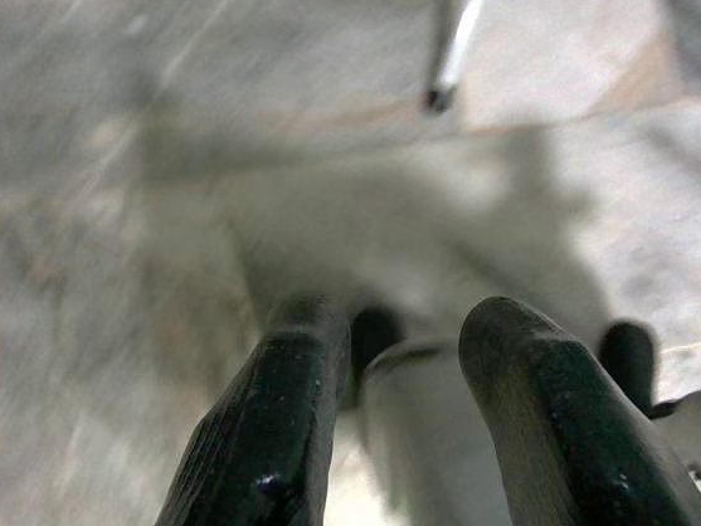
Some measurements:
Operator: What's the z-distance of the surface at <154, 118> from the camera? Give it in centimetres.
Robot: about 64.5 cm
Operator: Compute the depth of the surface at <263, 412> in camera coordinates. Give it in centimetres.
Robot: about 6.0 cm
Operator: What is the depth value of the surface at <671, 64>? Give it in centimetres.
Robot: about 65.2 cm
